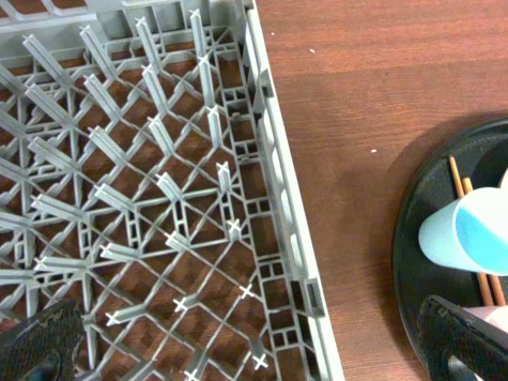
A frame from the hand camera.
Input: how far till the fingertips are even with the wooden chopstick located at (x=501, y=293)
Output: Approximately 212 millimeters.
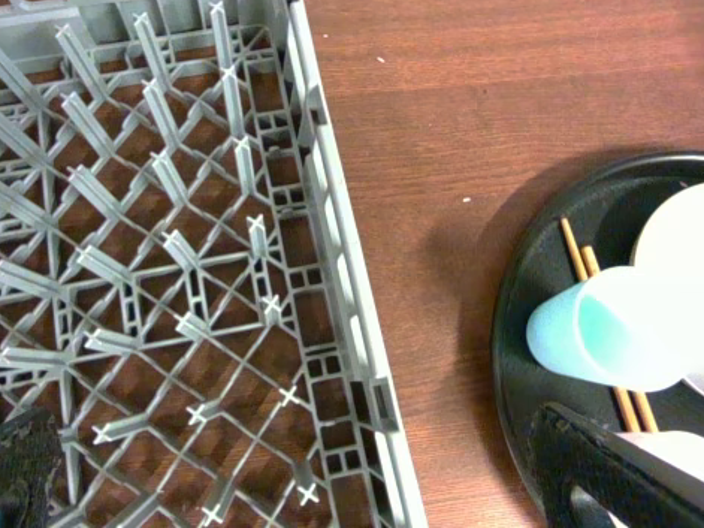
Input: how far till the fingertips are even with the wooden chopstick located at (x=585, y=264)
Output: Approximately 283 millimeters.
